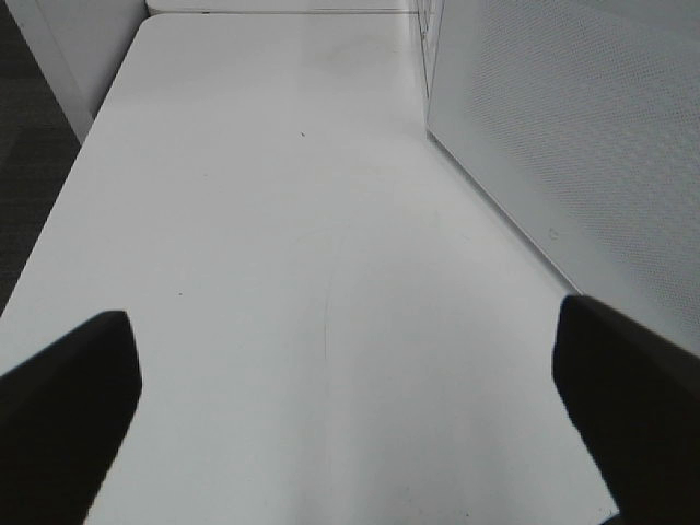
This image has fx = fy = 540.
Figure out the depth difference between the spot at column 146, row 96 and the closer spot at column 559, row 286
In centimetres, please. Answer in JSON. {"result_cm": 17.1}
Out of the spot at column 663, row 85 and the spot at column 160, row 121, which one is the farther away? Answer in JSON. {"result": "spot at column 160, row 121"}
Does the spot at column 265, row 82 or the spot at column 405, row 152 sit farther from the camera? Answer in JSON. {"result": "spot at column 265, row 82"}
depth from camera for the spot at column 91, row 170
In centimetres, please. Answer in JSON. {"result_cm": 51.9}
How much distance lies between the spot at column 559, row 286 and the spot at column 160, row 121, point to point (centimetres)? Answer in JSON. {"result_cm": 41.9}
